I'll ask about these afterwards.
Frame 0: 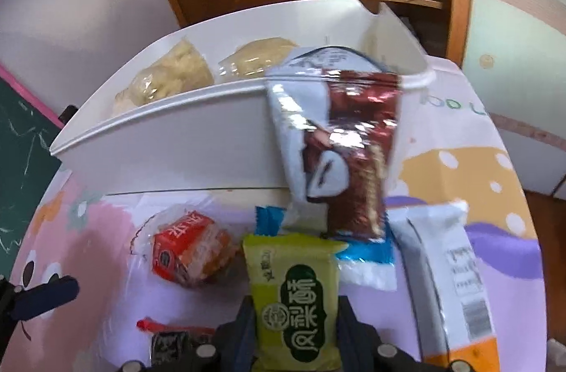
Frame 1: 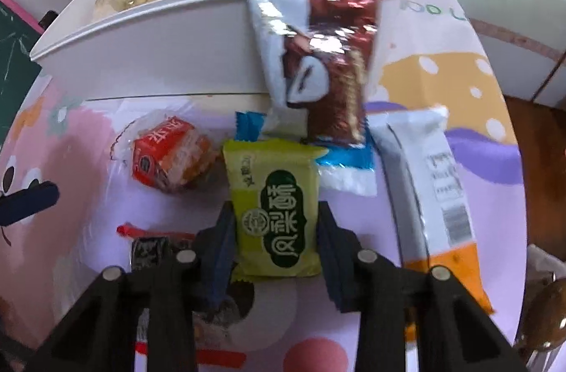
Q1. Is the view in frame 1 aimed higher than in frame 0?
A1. No.

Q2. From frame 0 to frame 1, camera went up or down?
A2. Down.

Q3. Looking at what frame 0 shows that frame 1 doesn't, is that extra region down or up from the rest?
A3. Up.

